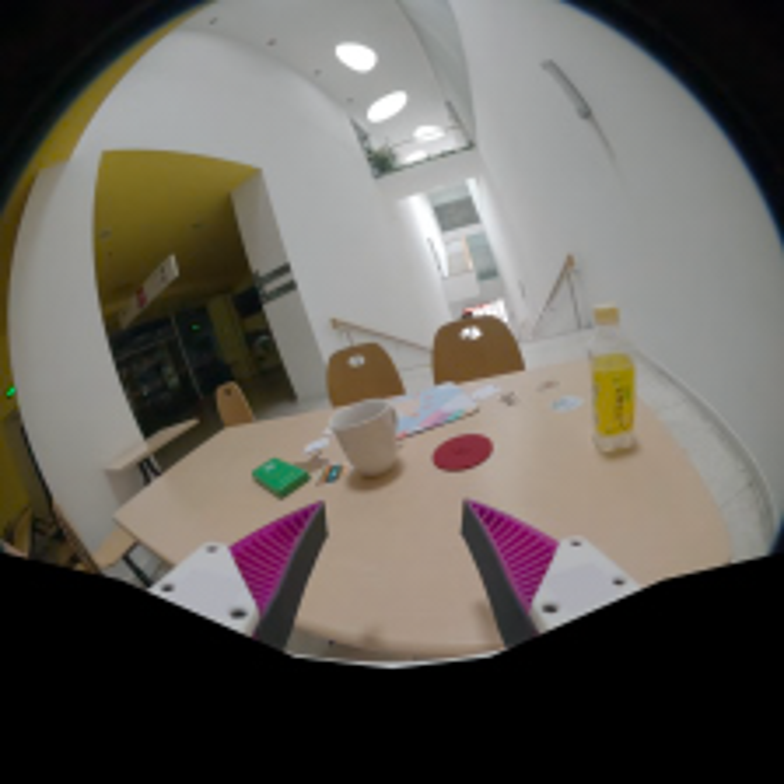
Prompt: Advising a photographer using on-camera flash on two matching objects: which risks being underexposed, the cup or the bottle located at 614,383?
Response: the cup

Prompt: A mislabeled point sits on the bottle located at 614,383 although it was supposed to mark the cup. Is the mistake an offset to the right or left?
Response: right

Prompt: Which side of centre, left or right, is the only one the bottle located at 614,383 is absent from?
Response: left

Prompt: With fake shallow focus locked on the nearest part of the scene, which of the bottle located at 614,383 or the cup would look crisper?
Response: the bottle

